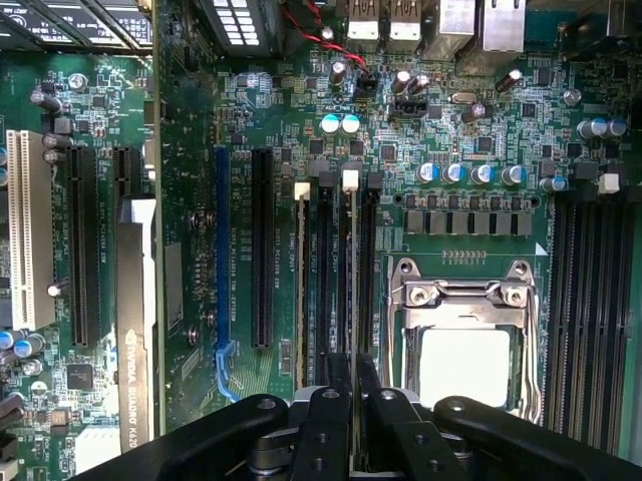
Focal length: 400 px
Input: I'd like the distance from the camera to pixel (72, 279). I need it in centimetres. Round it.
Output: 17 centimetres
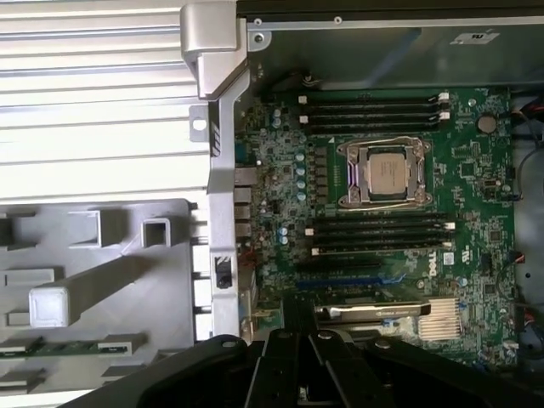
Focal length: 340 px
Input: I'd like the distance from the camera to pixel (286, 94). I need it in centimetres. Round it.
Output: 36 centimetres
